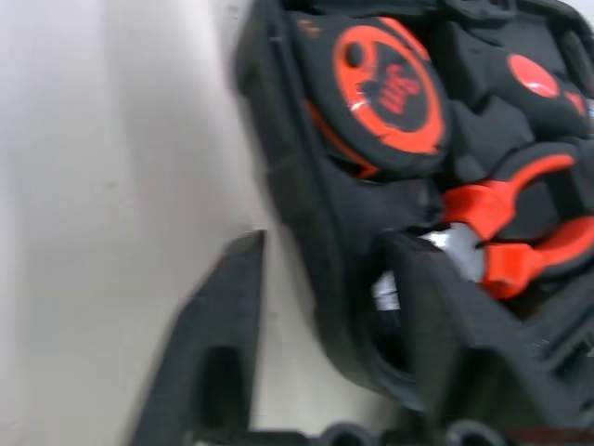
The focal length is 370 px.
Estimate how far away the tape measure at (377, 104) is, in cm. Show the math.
Real size: about 5.2 cm
Endpoints: (357, 19), (394, 178)
Size in the image = sqrt((394 - 357)^2 + (178 - 19)^2) = 163 px
Distance from the camera = focal length * real size / size in the image = 370 * 5.2 / 163 = 11.8 cm
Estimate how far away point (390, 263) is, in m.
0.10
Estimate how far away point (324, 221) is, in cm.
10.0
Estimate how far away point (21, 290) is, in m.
0.08
